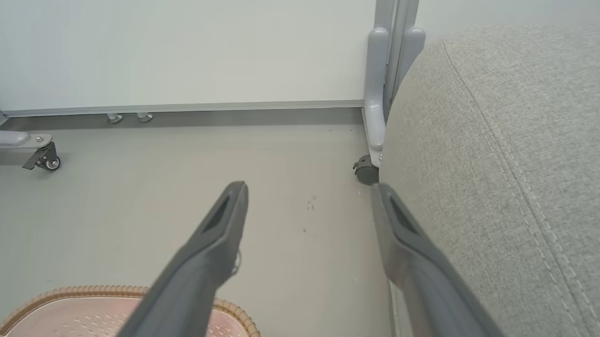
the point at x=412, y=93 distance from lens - 0.34 meters
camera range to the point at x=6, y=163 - 0.75 meters
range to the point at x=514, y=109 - 0.22 meters
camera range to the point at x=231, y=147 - 0.74 meters
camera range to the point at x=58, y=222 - 0.61 meters
